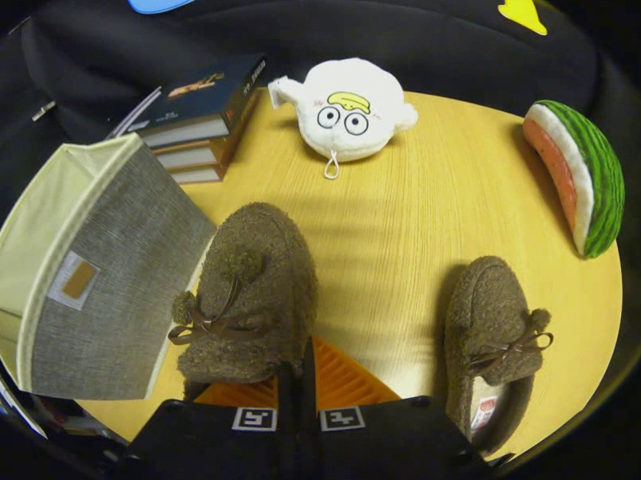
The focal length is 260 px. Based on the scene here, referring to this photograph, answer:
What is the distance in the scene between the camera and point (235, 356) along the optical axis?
0.104 meters

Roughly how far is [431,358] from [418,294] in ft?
0.246

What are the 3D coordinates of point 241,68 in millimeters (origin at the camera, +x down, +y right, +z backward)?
(-331, -126, -335)

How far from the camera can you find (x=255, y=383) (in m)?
0.094

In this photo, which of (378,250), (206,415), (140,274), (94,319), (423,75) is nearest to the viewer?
(206,415)

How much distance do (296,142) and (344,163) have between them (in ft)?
0.330

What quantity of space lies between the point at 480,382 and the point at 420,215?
8.59 inches

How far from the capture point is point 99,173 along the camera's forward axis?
0.129 metres

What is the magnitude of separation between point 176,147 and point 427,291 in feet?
1.151

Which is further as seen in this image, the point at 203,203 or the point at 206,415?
the point at 203,203

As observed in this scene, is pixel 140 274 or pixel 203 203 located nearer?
pixel 140 274

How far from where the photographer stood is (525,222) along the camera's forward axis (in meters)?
0.268

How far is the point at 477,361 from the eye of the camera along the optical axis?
15.1 cm

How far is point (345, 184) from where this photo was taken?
1.093ft

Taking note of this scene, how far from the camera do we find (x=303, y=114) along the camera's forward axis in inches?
12.14

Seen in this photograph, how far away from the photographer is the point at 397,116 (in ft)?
0.981

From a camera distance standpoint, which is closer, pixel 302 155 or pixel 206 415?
pixel 206 415

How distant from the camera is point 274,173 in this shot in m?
0.361

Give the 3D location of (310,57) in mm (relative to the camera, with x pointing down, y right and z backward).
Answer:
(-520, -14, -500)

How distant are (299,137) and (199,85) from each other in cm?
19.9

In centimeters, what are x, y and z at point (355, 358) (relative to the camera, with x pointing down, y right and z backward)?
(12.5, 3.4, -21.8)

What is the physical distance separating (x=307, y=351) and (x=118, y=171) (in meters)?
0.188

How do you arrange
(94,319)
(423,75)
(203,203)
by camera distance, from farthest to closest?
(423,75) > (203,203) > (94,319)
